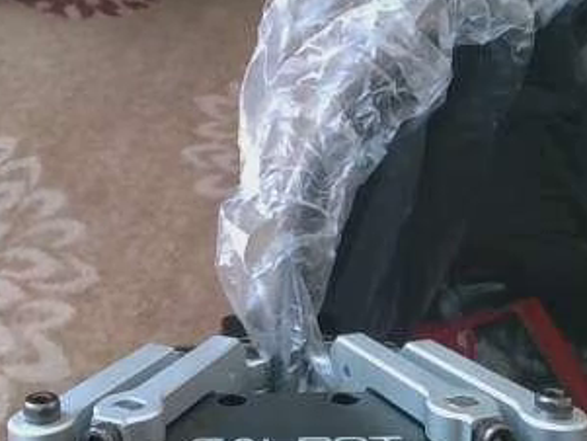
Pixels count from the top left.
<question>Let me know the depth of point (227, 112). I need it in millimeters.</question>
<answer>891 millimeters</answer>
<question>does point (139, 311) exceed 400 millimeters in distance from the camera</question>
<answer>yes</answer>
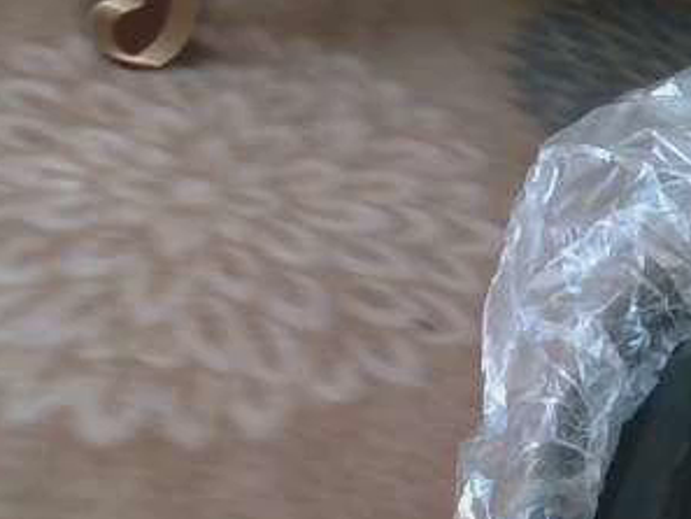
<question>Let me know the depth of point (340, 387). I need it in millimeters.</question>
<answer>577 millimeters</answer>
<question>does point (319, 368) exceed 300 millimeters in distance from the camera</question>
<answer>yes</answer>
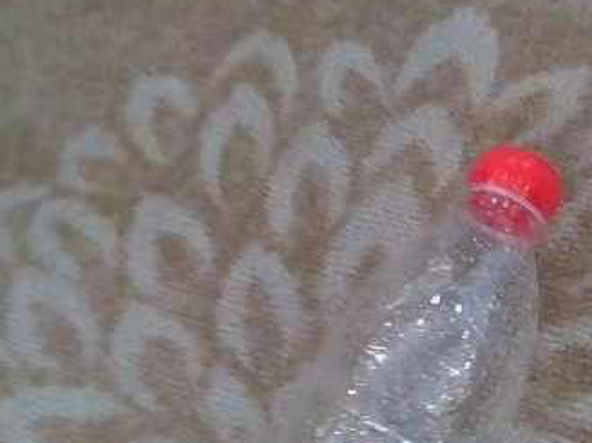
<question>Let me know the depth of point (192, 141). I need it in millimeters.</question>
<answer>341 millimeters</answer>
<question>does the flowered carpet at (40, 132) exceed 200 millimeters in distance from the camera</question>
<answer>yes</answer>
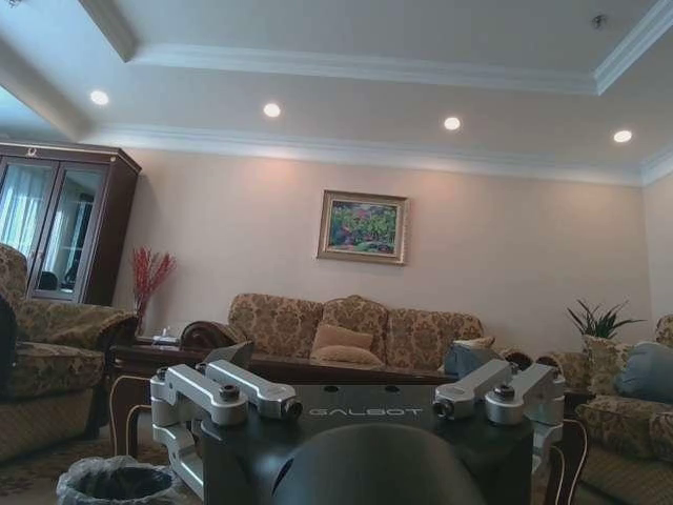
<question>Let me know the depth of the trash bin at (117, 483). I need it in millimeters.</question>
<answer>913 millimeters</answer>
<question>does point (332, 299) exceed 1600 millimeters in distance from the camera</question>
<answer>yes</answer>
